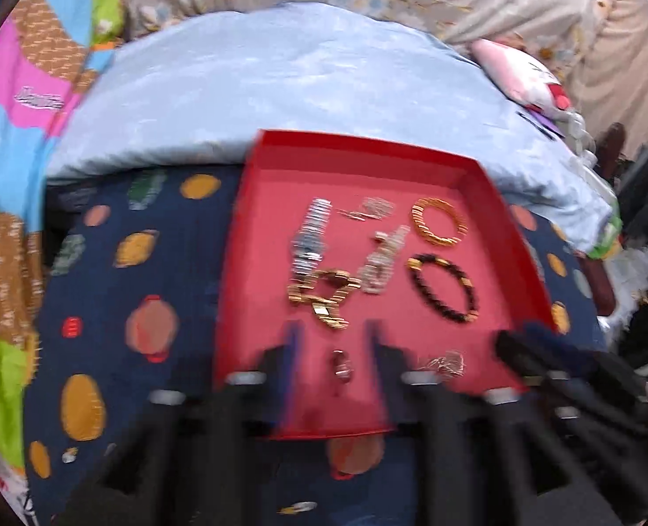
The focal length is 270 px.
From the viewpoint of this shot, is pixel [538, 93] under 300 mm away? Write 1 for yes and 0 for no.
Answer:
0
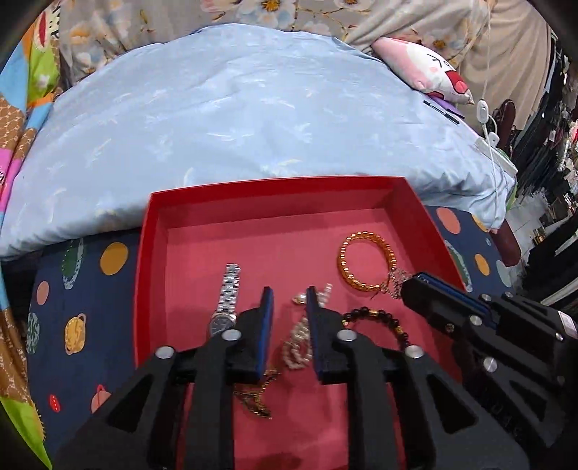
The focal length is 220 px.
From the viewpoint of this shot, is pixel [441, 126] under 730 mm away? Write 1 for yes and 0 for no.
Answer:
1
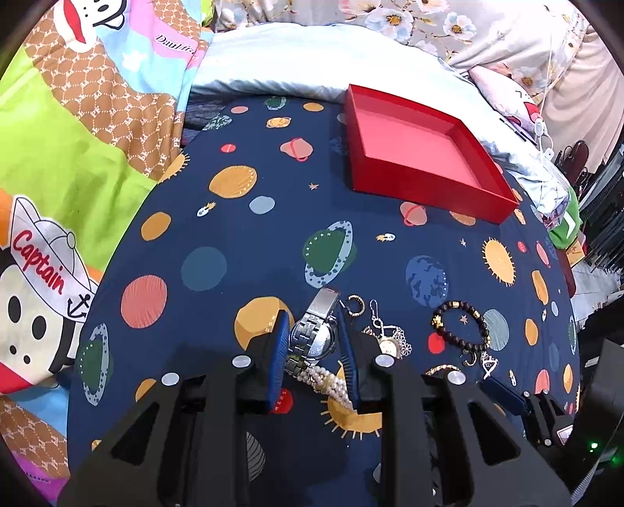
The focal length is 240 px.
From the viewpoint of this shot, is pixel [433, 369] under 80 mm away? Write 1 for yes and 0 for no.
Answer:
0
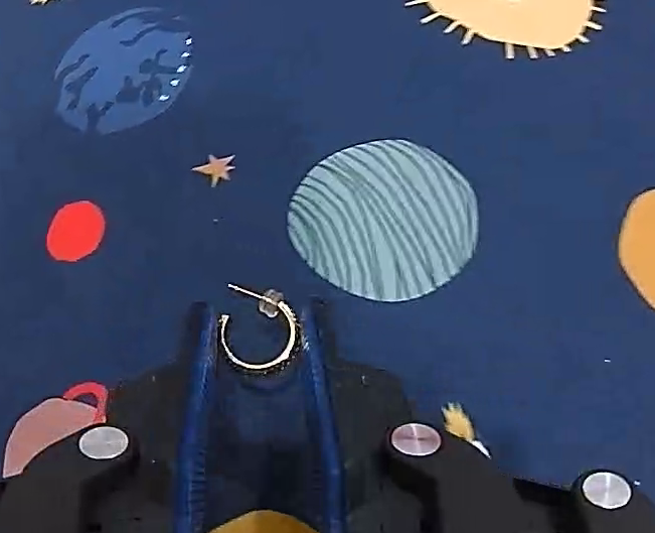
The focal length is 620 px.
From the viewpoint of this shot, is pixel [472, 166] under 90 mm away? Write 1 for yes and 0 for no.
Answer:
0
